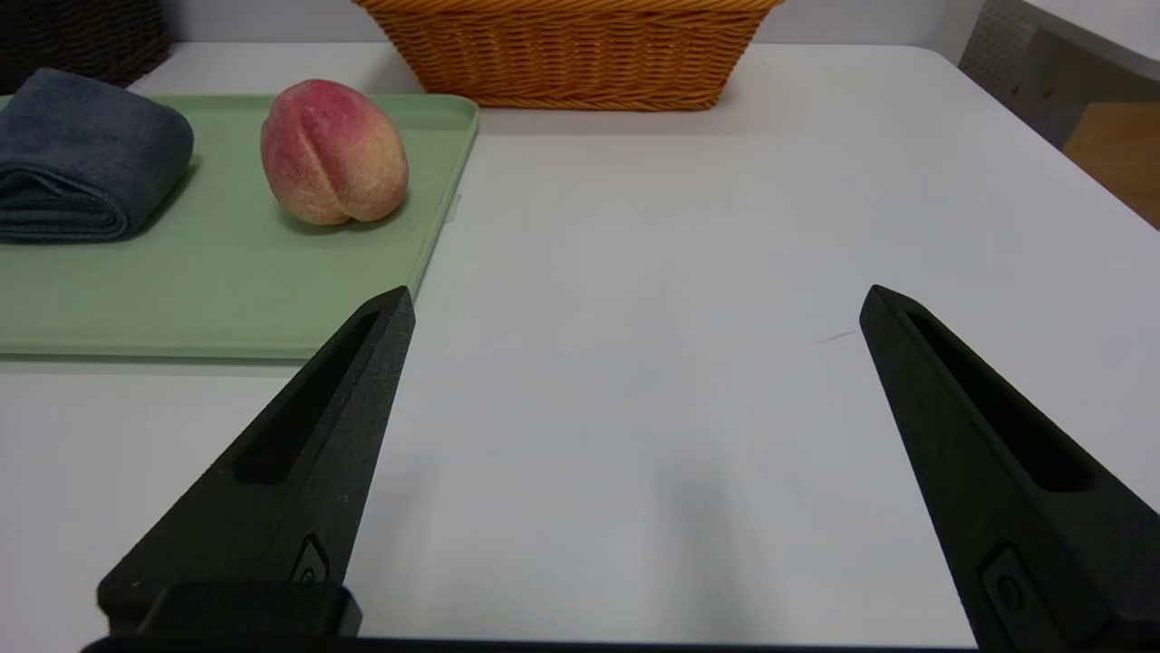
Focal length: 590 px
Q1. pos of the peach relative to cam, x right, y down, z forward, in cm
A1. [-12.3, -9.1, 28.6]

